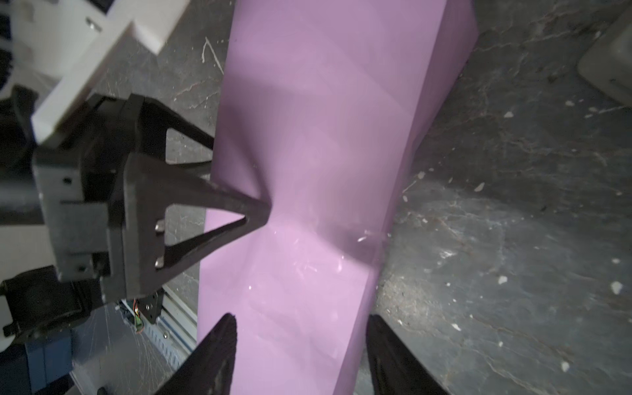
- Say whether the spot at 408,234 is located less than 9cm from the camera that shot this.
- no
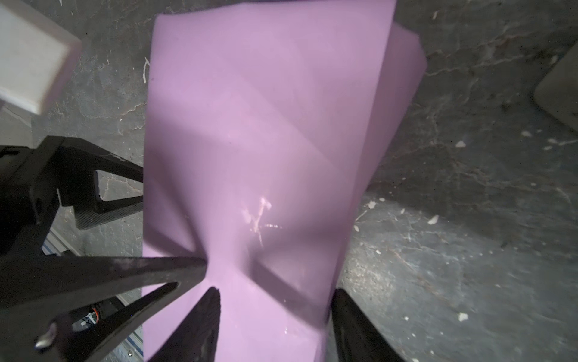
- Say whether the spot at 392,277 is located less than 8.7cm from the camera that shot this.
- no
